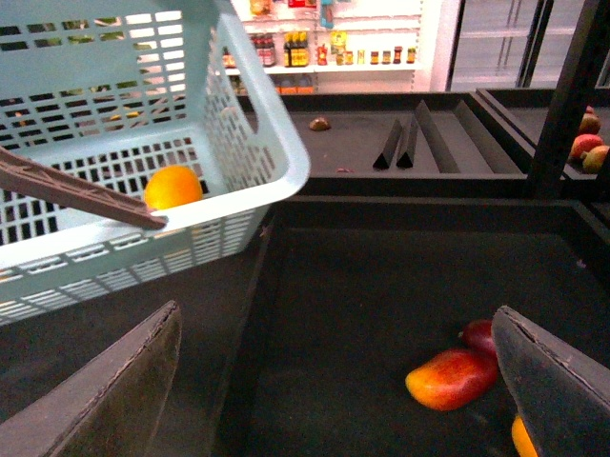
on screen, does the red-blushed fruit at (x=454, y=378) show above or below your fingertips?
Below.
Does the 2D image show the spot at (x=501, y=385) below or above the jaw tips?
Below.
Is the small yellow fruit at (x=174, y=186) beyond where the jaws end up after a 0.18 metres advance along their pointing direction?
Yes.
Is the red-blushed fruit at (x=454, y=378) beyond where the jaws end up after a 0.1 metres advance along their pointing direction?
Yes.
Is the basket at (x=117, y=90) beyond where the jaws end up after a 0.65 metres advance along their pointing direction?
No.
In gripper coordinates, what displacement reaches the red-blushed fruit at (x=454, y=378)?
17.8 centimetres right; 32.5 centimetres down; 24.3 centimetres forward.
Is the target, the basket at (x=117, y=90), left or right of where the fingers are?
Left.
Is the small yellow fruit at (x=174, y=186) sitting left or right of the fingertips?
Left.
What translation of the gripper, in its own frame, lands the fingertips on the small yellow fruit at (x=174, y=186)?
14.6 centimetres left; 8.7 centimetres down; 29.5 centimetres forward.
